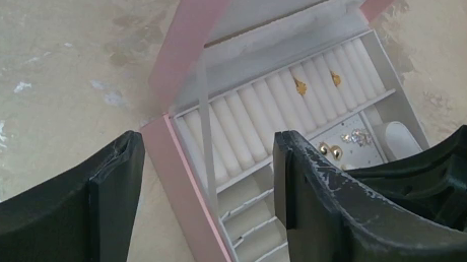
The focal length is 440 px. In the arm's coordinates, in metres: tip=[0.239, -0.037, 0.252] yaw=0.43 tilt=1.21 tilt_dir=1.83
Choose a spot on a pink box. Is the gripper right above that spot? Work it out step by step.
Pink box: at (273, 63)
Spot straight below the gripper: (102, 187)
Gap right in the image ≈ 0.118 m
Gap up in the image ≈ 0.100 m
Image right, in the arm's axes = (cos(yaw), sin(yaw)) = (cos(0.43), sin(0.43)) = (0.909, 0.417)
Image up, in the arm's axes = (-sin(yaw), cos(yaw)) = (-0.417, 0.909)
Move = gap right × image right + gap up × image up = 0.118 × (0.909, 0.417) + 0.100 × (-0.417, 0.909) = (0.066, 0.140) m
Target = tip + move = (0.239, -0.037) + (0.066, 0.140) = (0.305, 0.103) m
Length of the move = √(0.066² + 0.140²) = 0.155 m
Lined up (within 0.02 m)? 0.155 ≥ 0.02, so no
